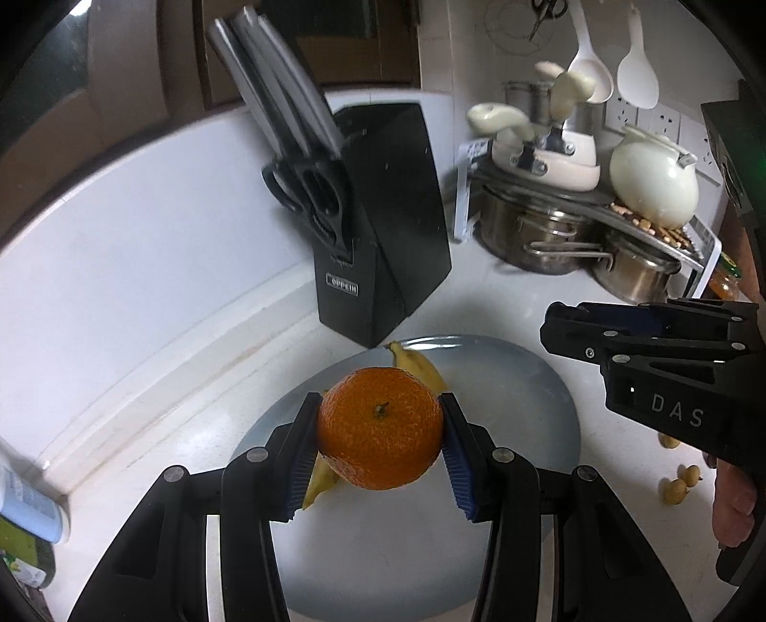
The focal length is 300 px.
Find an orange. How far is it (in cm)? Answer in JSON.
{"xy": [378, 426], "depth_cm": 8.7}
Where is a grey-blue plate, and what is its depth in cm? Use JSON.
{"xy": [400, 553], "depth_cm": 16.1}
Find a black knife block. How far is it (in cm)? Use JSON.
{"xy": [395, 212], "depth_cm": 23.4}
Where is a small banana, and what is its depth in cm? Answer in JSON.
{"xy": [413, 361], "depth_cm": 25.0}
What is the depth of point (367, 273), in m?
0.26
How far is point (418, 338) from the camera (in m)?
0.28
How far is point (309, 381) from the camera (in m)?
0.25
